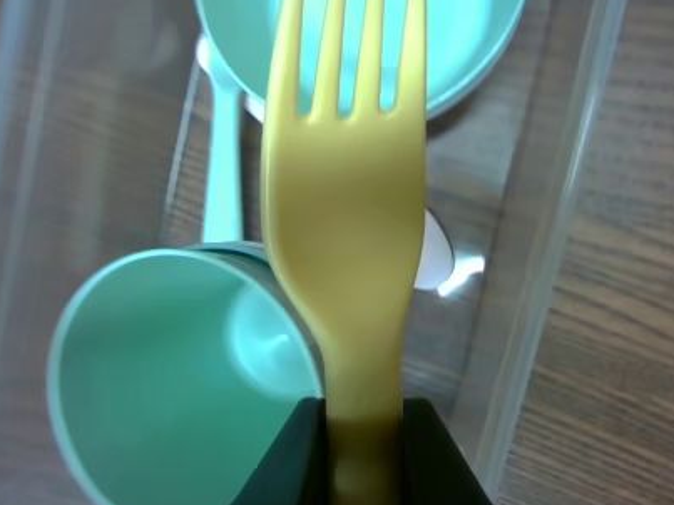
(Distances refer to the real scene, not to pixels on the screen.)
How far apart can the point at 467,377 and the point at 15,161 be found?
20.1 cm

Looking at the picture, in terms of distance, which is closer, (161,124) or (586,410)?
(586,410)

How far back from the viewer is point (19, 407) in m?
0.22

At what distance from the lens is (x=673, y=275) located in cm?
22.2

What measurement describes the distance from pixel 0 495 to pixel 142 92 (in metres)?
0.18

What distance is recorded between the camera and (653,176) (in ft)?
0.73

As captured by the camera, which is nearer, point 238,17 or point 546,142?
point 238,17

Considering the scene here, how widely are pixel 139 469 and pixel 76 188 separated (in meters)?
0.13

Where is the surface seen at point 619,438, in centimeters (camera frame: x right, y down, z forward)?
(12.2, 8.1, 23.1)

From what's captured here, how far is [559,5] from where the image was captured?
0.23 meters

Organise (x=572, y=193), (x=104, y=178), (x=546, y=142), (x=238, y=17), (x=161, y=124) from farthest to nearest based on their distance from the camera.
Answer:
(x=161, y=124), (x=104, y=178), (x=546, y=142), (x=238, y=17), (x=572, y=193)

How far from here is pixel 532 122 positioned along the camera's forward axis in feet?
0.76

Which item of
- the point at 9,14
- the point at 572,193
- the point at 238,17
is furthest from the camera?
the point at 238,17

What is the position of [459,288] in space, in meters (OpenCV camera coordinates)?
(0.055, 0.016, 0.244)

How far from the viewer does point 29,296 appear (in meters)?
0.21

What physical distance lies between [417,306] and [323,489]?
0.17m

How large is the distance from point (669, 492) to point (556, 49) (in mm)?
196

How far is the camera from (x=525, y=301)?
14.5cm

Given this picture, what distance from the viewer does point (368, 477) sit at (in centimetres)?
8.7

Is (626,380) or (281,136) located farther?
(626,380)

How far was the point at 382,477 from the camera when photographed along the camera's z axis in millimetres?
87

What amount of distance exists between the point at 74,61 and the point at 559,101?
198 millimetres

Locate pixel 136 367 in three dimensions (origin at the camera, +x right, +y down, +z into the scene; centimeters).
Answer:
(-6.2, 3.6, 17.3)
